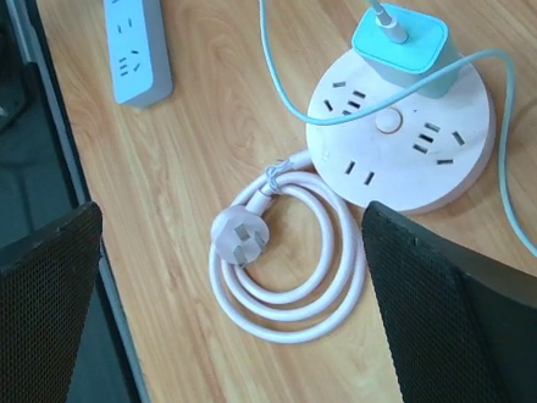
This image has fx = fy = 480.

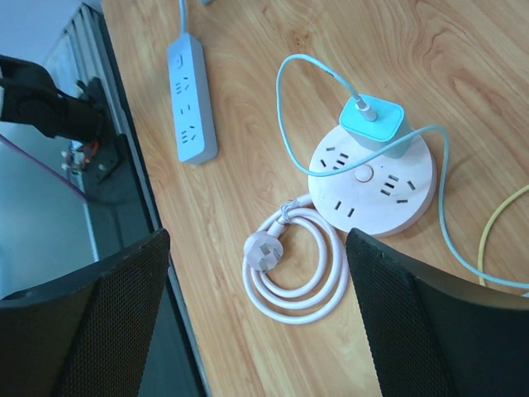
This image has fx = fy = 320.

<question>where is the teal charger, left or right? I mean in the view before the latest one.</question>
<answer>Right.</answer>
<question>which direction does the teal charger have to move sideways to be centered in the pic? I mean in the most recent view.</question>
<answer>Left.</answer>
